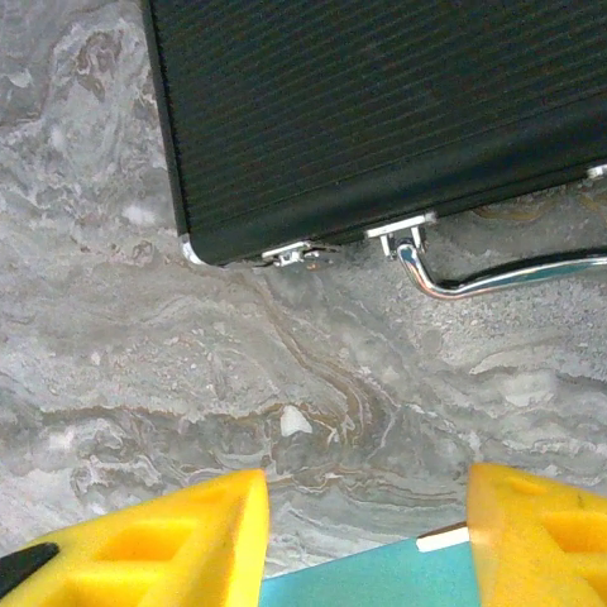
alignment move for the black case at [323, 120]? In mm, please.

16 millimetres left, 54 millimetres up.

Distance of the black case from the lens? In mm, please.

About 193 millimetres.

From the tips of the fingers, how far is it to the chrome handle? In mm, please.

About 149 millimetres.

